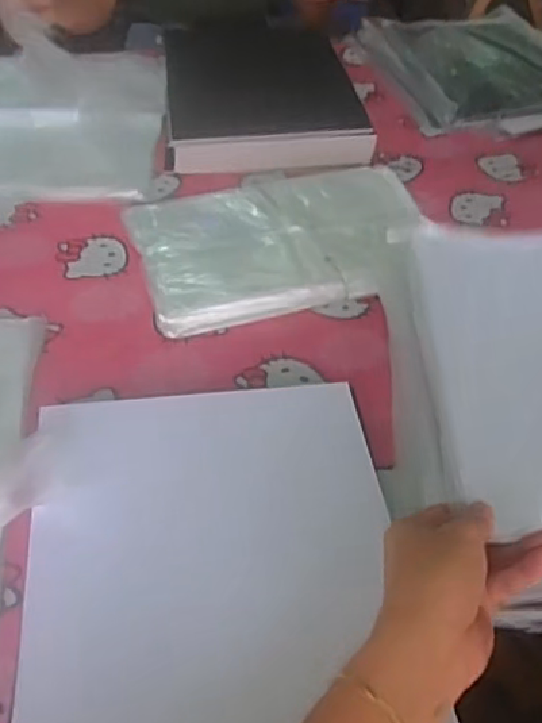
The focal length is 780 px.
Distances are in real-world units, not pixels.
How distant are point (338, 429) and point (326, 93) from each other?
43.02 inches

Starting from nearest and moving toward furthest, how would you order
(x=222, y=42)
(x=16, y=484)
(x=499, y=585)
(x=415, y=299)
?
(x=499, y=585)
(x=16, y=484)
(x=415, y=299)
(x=222, y=42)

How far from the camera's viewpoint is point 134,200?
3.137 feet

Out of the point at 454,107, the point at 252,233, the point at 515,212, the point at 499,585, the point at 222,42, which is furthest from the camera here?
the point at 222,42

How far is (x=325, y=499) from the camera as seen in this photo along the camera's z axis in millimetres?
571

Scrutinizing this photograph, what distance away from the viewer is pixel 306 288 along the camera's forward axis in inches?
31.12

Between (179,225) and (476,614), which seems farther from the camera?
(179,225)

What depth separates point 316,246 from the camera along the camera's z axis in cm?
83.4

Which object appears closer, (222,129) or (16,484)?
(16,484)

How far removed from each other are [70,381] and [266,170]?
450 mm

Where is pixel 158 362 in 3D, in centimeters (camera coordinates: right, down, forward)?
(-10.3, 0.2, 72.4)

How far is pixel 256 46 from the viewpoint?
153.1 centimetres

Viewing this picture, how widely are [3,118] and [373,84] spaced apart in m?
0.560

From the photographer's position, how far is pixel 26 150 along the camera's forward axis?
104.8cm

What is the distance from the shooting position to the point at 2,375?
0.690 meters

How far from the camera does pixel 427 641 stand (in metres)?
0.360

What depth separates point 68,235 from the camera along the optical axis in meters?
0.901

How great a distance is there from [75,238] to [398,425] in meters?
0.456

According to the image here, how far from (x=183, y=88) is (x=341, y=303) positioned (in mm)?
924

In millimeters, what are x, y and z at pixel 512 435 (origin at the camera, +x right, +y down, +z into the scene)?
(178, 55, 558)

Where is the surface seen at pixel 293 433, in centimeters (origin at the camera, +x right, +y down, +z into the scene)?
(1.9, 5.7, 61.3)

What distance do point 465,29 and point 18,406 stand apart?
1.093 metres

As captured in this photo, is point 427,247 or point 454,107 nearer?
point 427,247
